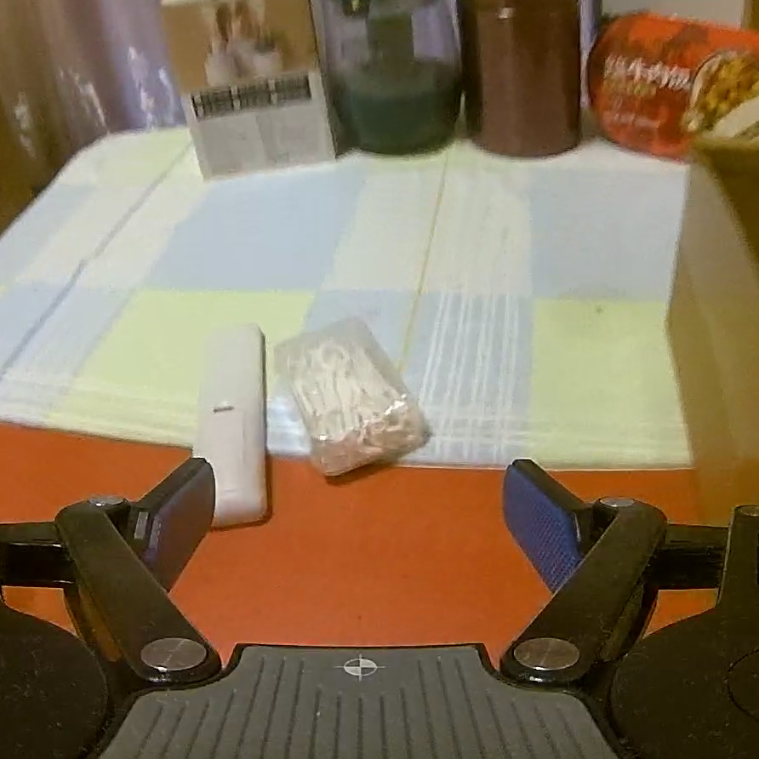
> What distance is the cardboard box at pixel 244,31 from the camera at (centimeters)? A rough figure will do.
Looking through the camera, the cardboard box at pixel 244,31 is about 50 cm away.
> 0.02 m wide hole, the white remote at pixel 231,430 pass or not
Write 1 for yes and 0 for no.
0
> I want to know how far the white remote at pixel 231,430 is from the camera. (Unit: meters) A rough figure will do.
The camera sees the white remote at pixel 231,430 at a depth of 0.33 m.
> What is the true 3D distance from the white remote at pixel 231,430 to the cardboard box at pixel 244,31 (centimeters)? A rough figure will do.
In the real scene, the white remote at pixel 231,430 and the cardboard box at pixel 244,31 are separated by 35 cm, point to point.
